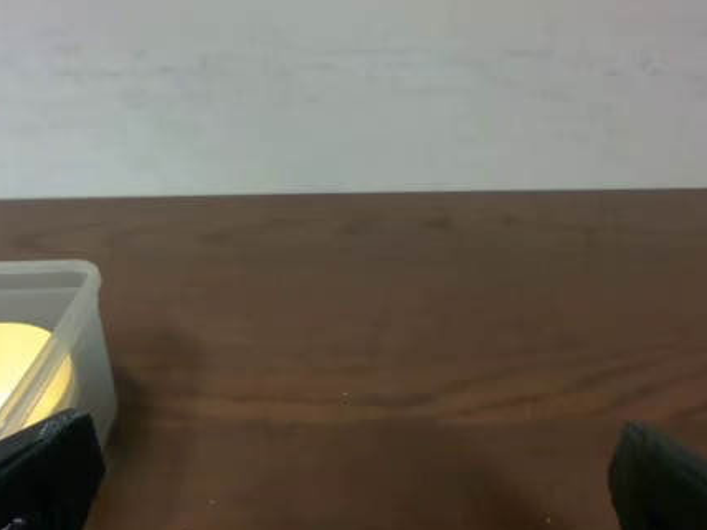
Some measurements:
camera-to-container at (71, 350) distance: 0.267 m
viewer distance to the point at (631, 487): 0.088 m
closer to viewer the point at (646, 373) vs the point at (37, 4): the point at (646, 373)
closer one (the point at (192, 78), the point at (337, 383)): the point at (337, 383)
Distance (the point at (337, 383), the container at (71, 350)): 0.160 m
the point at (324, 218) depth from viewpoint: 0.558 m
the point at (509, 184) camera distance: 0.603 m
